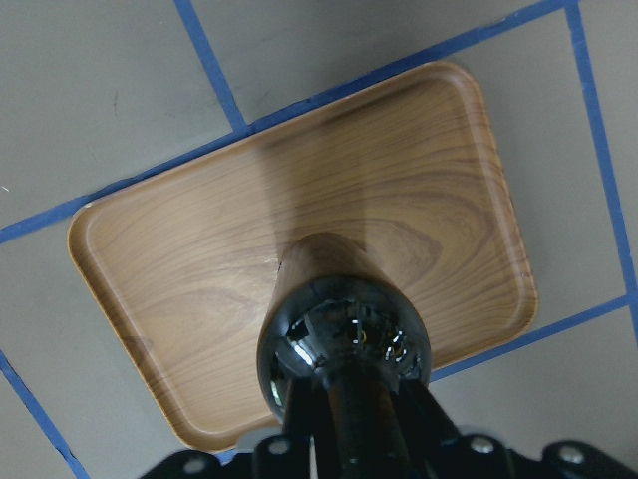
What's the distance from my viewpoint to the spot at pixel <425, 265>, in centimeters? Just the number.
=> 36.2
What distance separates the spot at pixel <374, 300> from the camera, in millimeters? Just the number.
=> 184
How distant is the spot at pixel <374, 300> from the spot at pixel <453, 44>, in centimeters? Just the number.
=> 22.1
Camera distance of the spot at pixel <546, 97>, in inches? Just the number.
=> 13.2
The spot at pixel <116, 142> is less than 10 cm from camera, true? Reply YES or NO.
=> NO
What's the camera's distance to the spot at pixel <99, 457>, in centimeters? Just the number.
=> 38.9
